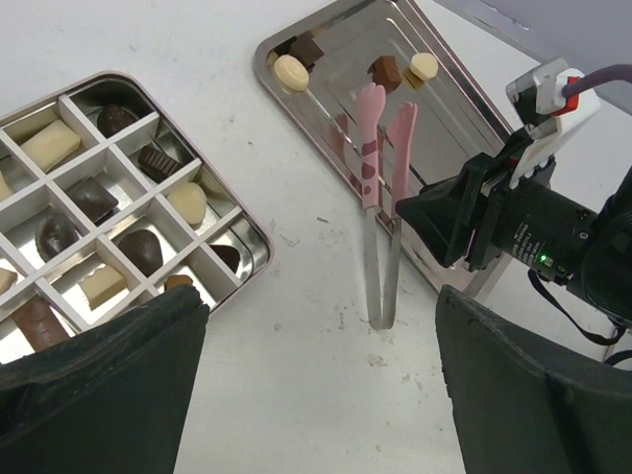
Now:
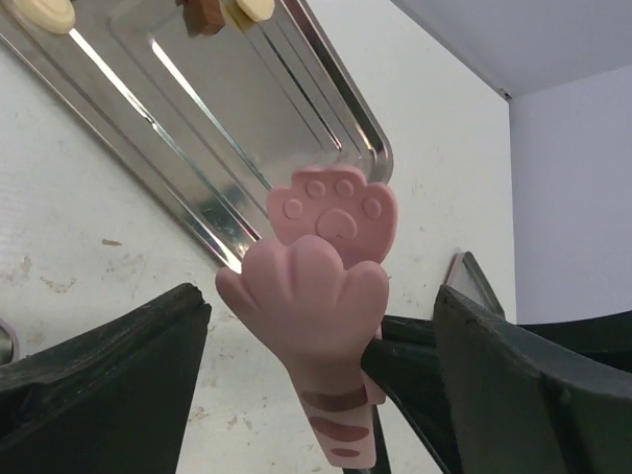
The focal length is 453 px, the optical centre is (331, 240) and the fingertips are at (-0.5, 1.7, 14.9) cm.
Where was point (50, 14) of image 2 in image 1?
[296, 78]
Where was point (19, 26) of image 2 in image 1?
[278, 87]
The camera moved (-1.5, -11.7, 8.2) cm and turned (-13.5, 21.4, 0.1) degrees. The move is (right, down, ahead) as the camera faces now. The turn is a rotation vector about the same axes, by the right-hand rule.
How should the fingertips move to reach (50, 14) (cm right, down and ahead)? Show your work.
Match in image 1: (296, 78)
Lens distortion: small
Without the rotation = (296, 78) rotated by (13.5, -21.4, -0.1) degrees = (92, -86)
Shift in y = -86 - 14 = -100 px
Pixels from centre = -86 - 240 = -326 px
Depth = (focal length * move down - pixels from centre * move ahead) / shift = (453 * (-11.7) - (-326) * 8.2) / (-100) = (-5300.1 - (-2673.2)) / (-100) = -2626.9 / (-100) = 26.3 cm
Right of the camera ≈ -16.6 cm
Down from the camera ≈ -13.3 cm
Offset = (right, down, depth) - fingertips = (-16.6, -13.3, 26.3) - (-0.5, 1.7, 14.9) = (-16.1, -15.0, 11.4) cm
Would closing now pinch that exact spot? no
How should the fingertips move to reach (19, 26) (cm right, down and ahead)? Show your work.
Match in image 1: (278, 87)
Lens distortion: small
Without the rotation = (278, 87) rotated by (13.5, -21.4, -0.1) degrees = (67, -78)
Shift in y = -78 - 26 = -104 px
Pixels from centre = -78 - 240 = -318 px
Depth = (focal length * move down - pixels from centre * move ahead) / shift = (453 * (-11.7) - (-318) * 8.2) / (-104) = (-5300.1 - (-2607.6)) / (-104) = -2692.5 / (-104) = 25.9 cm
Right of the camera ≈ -18.1 cm
Down from the camera ≈ -12.4 cm
Offset = (right, down, depth) - fingertips = (-18.1, -12.4, 25.9) - (-0.5, 1.7, 14.9) = (-17.6, -14.1, 11.0) cm
Would closing now pinch that exact spot? no
